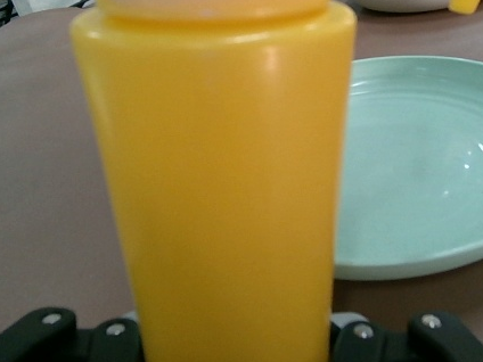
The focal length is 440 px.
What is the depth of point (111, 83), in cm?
6.3
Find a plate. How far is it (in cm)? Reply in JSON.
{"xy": [466, 151], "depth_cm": 23.8}
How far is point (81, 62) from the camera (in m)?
0.067
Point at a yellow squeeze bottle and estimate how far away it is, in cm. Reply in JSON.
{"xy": [213, 44], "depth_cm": 5.9}
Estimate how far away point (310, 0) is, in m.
0.066
